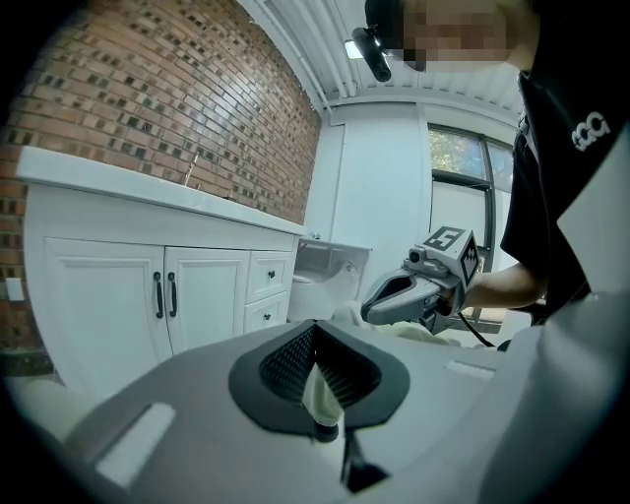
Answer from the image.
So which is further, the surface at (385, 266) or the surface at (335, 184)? the surface at (335, 184)
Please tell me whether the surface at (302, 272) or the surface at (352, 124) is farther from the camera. the surface at (352, 124)
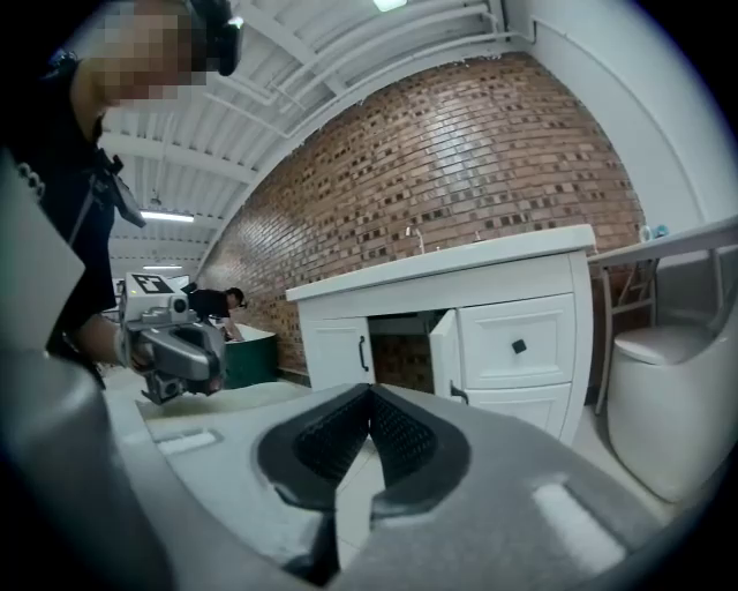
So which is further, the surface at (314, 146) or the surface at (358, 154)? the surface at (314, 146)
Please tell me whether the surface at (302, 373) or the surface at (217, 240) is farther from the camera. the surface at (217, 240)
